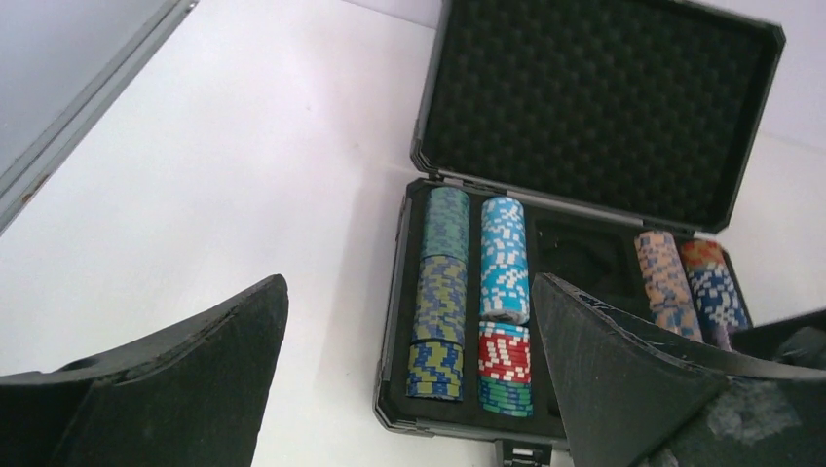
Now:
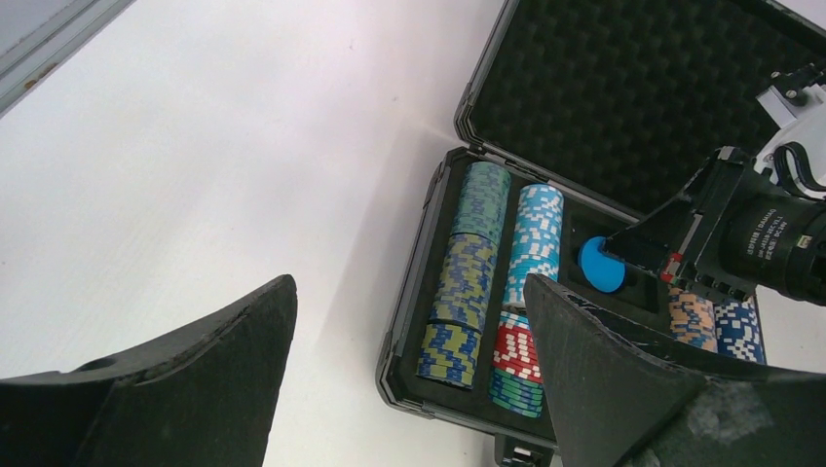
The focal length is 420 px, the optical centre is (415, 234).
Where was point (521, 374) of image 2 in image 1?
[505, 377]
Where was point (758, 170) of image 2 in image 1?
moved
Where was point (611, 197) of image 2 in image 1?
[571, 197]
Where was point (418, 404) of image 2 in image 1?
[412, 422]
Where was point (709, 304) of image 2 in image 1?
[682, 278]
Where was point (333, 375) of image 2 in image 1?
[334, 411]
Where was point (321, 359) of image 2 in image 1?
[321, 398]
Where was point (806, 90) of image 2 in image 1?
moved
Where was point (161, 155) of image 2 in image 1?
[148, 237]
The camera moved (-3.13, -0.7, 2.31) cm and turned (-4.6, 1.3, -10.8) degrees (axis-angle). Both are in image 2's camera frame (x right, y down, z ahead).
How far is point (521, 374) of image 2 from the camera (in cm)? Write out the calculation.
In image 1: (505, 377)
Lens distortion: small
With the camera's turn undone = (505, 377) rotated by (4.6, -1.3, 10.8) degrees = (469, 353)
Disparity in x = 469 − 521 = -52 px
Pixels from centre = 469 − 415 = 54 px
Depth = (focal length × move right − pixels from centre × move ahead) ÷ disparity = (420 × (-3.13) − 54 × 2.31) ÷ (-52) = (-1314.6 − 124.74) ÷ (-52) = -1439.34 ÷ (-52) = 27.7 cm
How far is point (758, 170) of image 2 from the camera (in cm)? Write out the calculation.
In image 1: it moved, so can't triangulate
Estimated depth ≈ 26.6 cm
